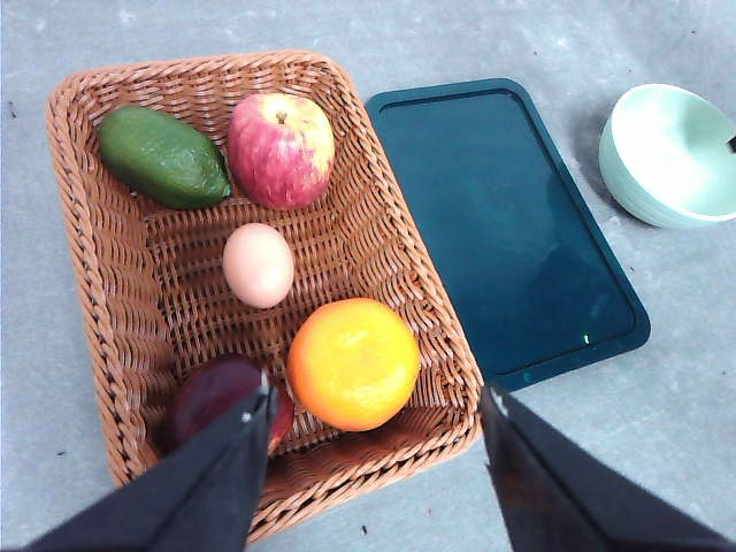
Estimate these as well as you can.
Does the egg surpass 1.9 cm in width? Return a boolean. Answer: True
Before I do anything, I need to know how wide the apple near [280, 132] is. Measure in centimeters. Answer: 6.7
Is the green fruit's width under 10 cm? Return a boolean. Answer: True
